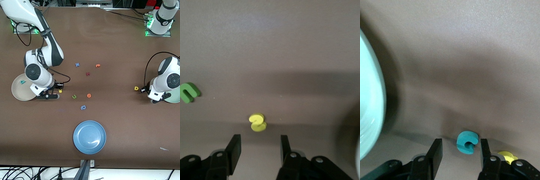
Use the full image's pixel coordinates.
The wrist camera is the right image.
Relative to my fingers, the green plate at pixel (363, 112) is on my left.
The vertical component of the green plate at pixel (363, 112)'s offset from the gripper axis, in the wrist image, is 0.04 m up.
